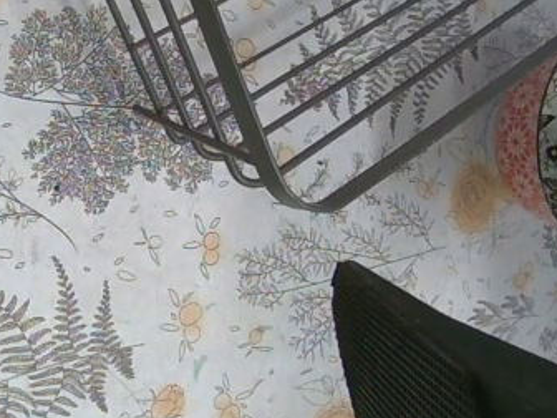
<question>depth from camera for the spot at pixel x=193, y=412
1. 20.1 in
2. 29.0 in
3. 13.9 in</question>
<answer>3. 13.9 in</answer>
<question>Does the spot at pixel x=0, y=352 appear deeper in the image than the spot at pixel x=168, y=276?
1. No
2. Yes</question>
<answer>1. No</answer>
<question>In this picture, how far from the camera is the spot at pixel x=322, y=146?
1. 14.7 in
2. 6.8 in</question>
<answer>1. 14.7 in</answer>
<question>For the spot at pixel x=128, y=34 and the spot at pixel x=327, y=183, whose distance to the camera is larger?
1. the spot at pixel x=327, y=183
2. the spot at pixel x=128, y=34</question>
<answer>1. the spot at pixel x=327, y=183</answer>
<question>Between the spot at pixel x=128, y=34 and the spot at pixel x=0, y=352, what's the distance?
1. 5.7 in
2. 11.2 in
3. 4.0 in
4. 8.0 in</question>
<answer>1. 5.7 in</answer>
